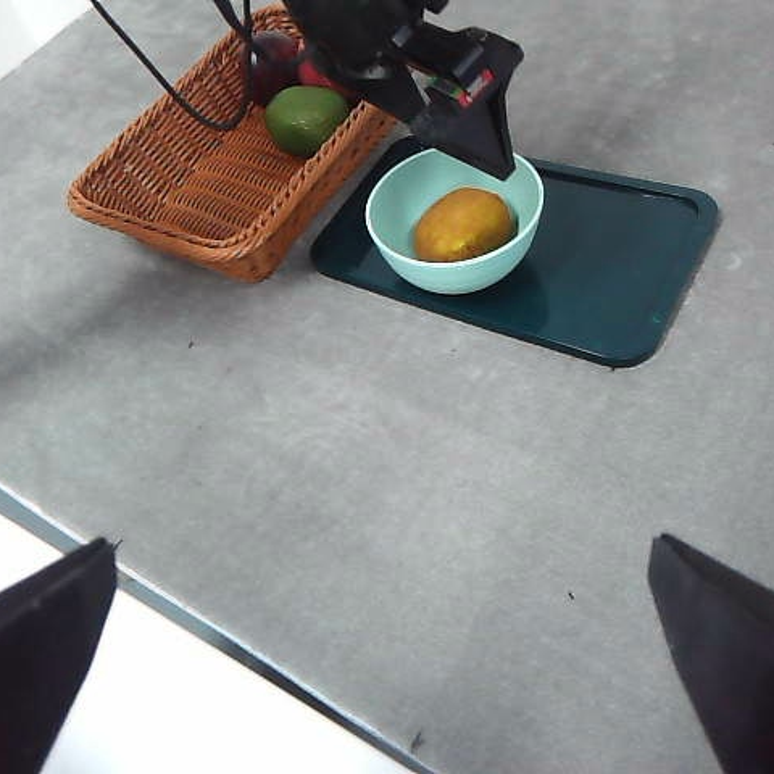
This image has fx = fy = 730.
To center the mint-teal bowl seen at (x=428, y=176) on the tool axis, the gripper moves 34 millimetres right and 22 millimetres up.
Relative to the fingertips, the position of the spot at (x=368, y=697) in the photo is lower.
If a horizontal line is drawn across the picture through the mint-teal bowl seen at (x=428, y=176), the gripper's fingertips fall below it.
